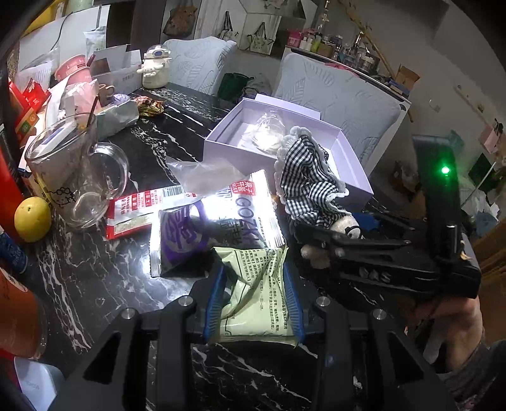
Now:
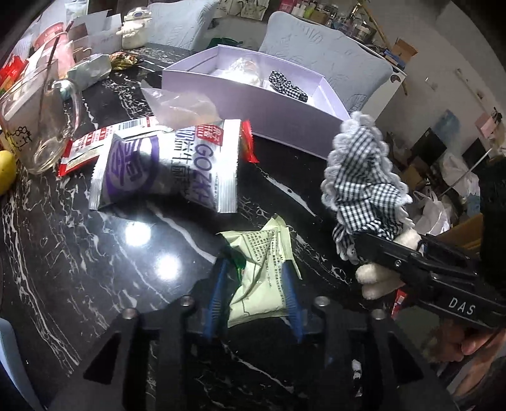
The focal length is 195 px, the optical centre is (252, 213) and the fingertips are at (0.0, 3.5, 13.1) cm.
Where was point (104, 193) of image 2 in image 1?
[164, 260]
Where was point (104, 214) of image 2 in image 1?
[166, 280]
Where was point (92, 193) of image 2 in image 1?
[152, 262]
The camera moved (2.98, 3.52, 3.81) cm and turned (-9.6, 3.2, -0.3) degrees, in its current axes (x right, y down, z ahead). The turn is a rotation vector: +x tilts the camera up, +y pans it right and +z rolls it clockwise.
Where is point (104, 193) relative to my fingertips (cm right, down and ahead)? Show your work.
Match in image 1: (164, 260)
Lens distortion: too large to triangulate
Estimated depth ≈ 11.4 cm
Right of the camera ≈ -11.0 cm
Down from the camera ≈ -1.6 cm
From the fingertips = (right, down, depth) - fingertips = (-11.0, -1.6, 11.4) - (0.0, 3.5, 13.1) = (-11.0, -5.1, -1.7) cm
Between the fingers? no
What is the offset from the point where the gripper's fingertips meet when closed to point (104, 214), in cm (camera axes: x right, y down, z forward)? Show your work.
Match in image 1: (166, 280)
Lens distortion: too large to triangulate
Estimated depth ≈ 12.2 cm
Right of the camera ≈ -11.7 cm
Down from the camera ≈ 0.0 cm
From the fingertips = (right, down, depth) - fingertips = (-11.7, 0.0, 12.2) - (0.0, 3.5, 13.1) = (-11.7, -3.5, -0.9) cm
Between the fingers? no
